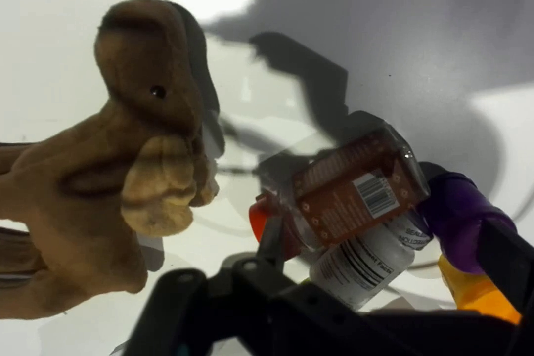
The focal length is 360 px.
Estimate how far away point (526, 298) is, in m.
0.126
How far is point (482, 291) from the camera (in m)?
0.244
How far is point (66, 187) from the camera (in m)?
0.183
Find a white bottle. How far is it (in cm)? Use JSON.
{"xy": [362, 263], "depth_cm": 23.6}
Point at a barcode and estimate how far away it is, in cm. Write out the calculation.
Position in the image: (377, 196)
Endpoints: (363, 200), (389, 186)
Span in the image = √((389 - 363)² + (200 - 186)²) = 30 px
Physical span ≈ 1.7 cm
Depth = focal length × physical span / span in the image = 360 × 1.7 / 30 = 20.4 cm
